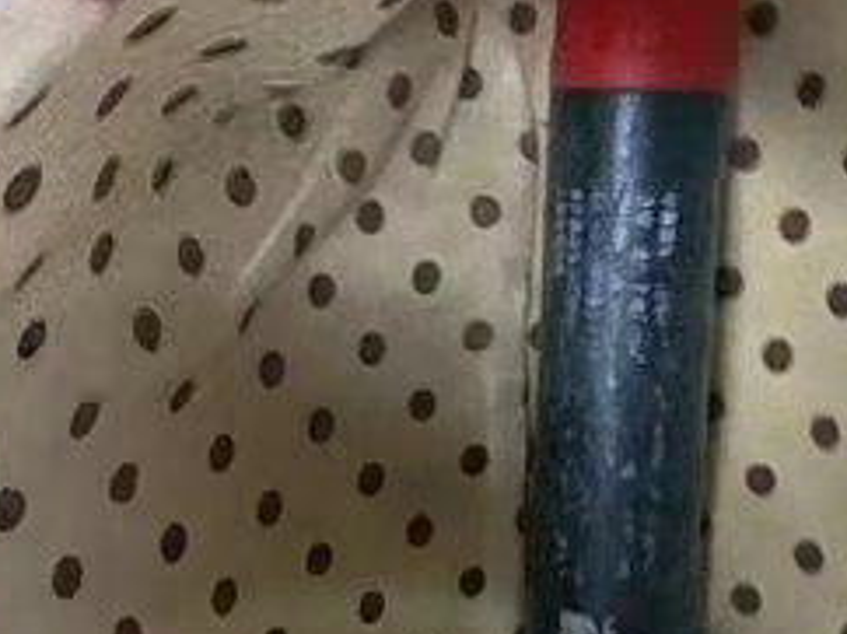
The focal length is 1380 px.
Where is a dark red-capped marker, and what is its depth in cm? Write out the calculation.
Location: (621, 369)
Edges: (542, 343), (713, 353)
Size in the image = sqrt((713 - 542)**2 + (353 - 343)**2) = 171 px
True size ~ 1.6 cm
Distance from the camera = focal length * true size / size in the image = 1380 * 1.6 / 171 = 12.9 cm
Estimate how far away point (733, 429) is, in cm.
13.4
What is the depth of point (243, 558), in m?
0.136
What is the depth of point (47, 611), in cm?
11.9
